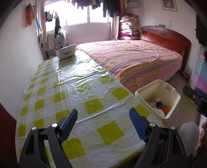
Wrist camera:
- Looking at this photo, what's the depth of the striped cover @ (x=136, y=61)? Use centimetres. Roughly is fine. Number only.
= 53
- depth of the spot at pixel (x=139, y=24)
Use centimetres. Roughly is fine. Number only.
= 192
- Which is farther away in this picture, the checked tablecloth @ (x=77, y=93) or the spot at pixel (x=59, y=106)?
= checked tablecloth @ (x=77, y=93)
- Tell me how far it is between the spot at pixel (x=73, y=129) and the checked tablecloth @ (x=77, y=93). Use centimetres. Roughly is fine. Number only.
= 15
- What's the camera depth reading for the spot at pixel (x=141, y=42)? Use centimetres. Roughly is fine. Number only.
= 163
